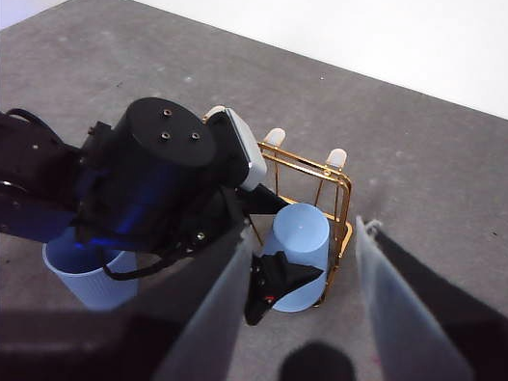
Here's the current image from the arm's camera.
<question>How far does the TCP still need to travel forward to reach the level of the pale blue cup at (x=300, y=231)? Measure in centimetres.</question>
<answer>20.0 cm</answer>
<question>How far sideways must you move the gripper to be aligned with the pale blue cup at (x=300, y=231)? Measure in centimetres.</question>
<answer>Left: 0.9 cm</answer>
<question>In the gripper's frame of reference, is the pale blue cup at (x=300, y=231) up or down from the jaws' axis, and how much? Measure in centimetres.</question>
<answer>Down: 12.6 cm</answer>
